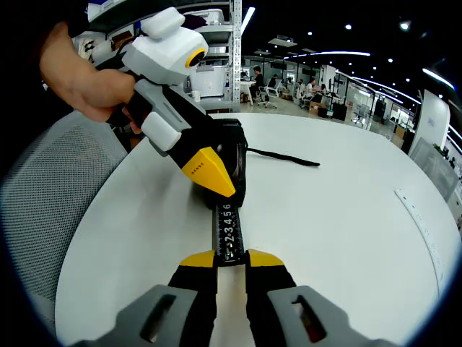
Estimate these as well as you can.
**From this vantage point, how far off is the tape measure at (x=229, y=251), in centimeters? Return JSON.**
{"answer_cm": 11.7}

**Do you know how wide the tape measure at (x=229, y=251) is, in centimeters? Return JSON.**
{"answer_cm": 2.3}

